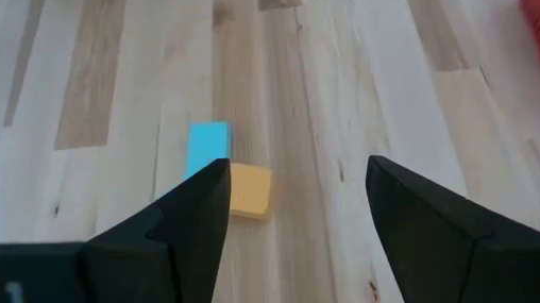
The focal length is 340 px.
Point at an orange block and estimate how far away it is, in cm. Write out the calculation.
Location: (248, 190)
Endpoints: (251, 165), (251, 217)
Span in the image = 217 - 165 = 52 px
True span ~ 3.2 cm
Depth = focal length * true span / span in the image = 340 * 3.2 / 52 = 20.9 cm
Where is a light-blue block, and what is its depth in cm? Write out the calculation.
Location: (205, 146)
Endpoints: (188, 149), (230, 149)
Span in the image = 230 - 188 = 42 px
True span ~ 3.0 cm
Depth = focal length * true span / span in the image = 340 * 3.0 / 42 = 24.3 cm
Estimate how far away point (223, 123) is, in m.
0.253
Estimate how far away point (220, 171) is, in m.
0.093
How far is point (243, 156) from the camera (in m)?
0.257
